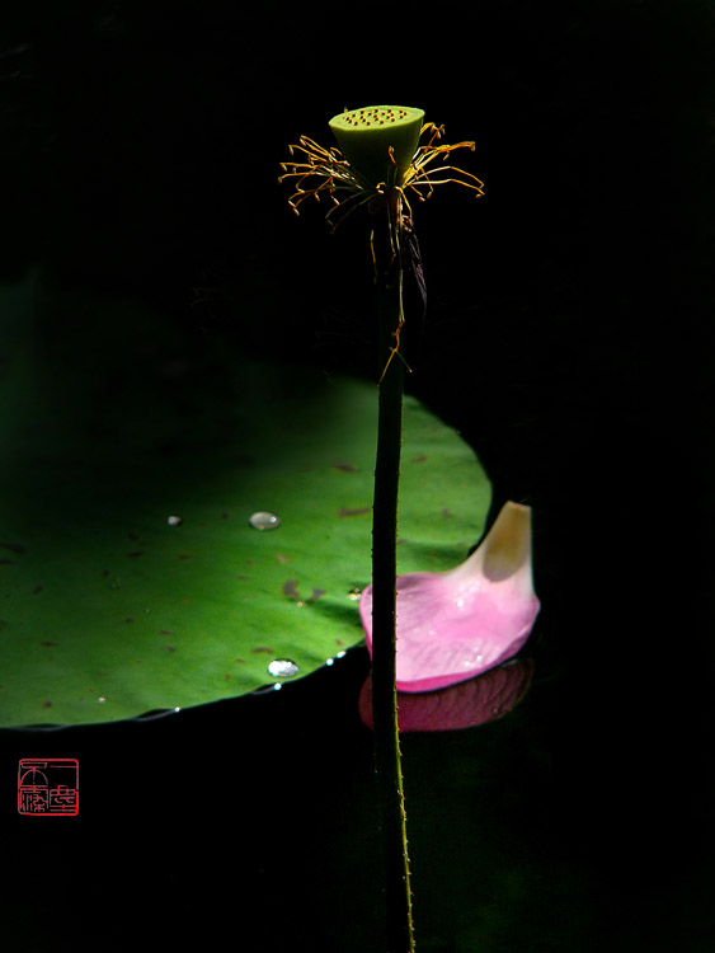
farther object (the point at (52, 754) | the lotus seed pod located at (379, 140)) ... point at (52, 754)
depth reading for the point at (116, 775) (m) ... 0.813
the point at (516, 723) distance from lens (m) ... 0.855
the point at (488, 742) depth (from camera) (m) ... 0.840
